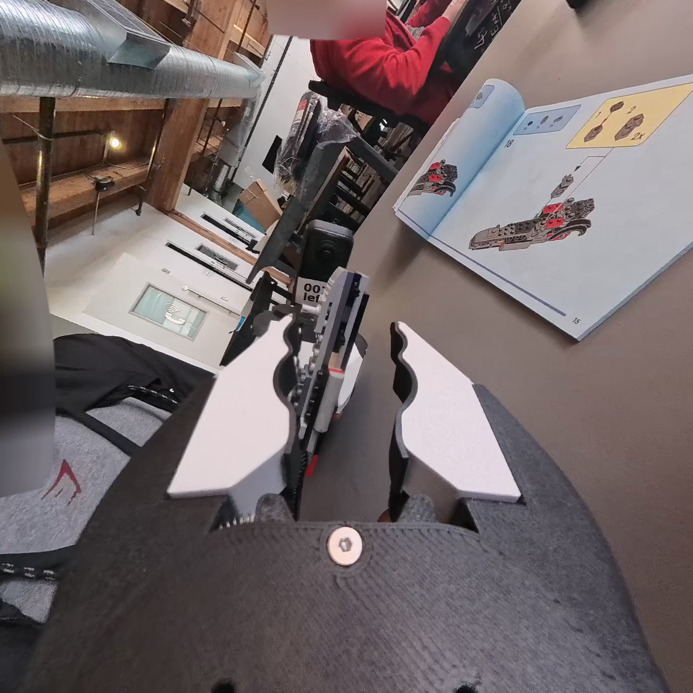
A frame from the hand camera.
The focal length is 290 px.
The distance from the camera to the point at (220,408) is 82 mm.
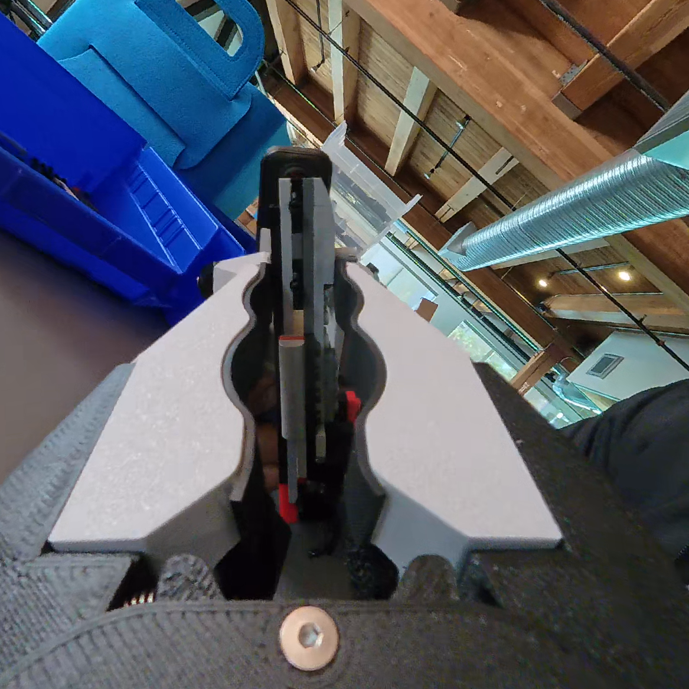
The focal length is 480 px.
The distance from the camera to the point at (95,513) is 66 mm.
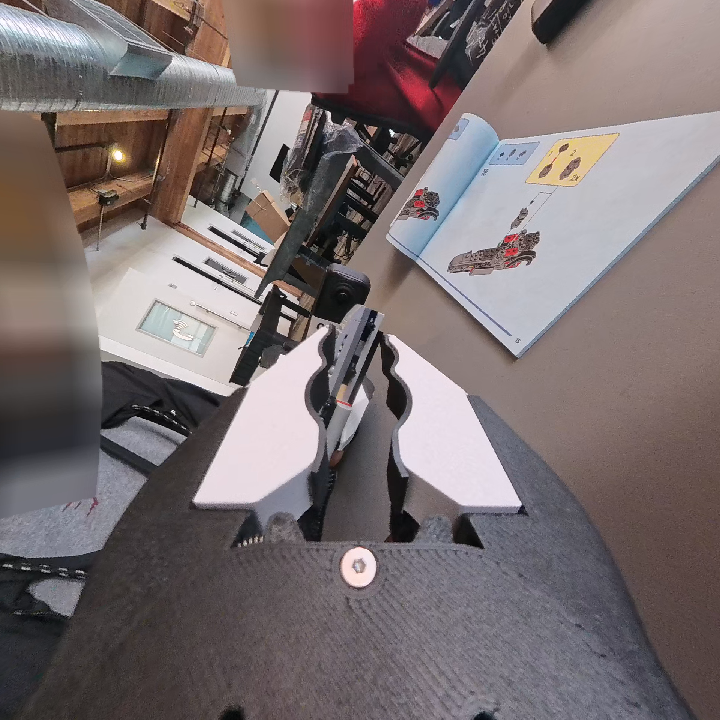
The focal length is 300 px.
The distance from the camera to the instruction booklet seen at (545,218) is 187 mm.
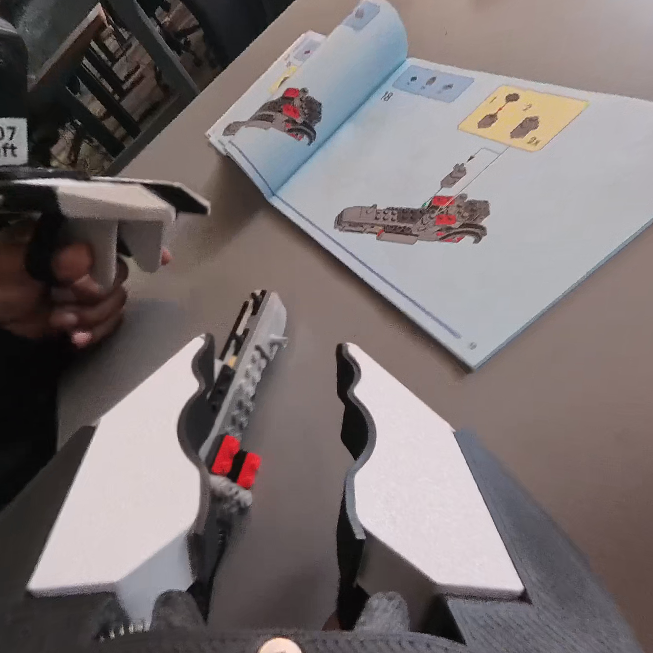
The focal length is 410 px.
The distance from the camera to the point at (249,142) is 282 mm.
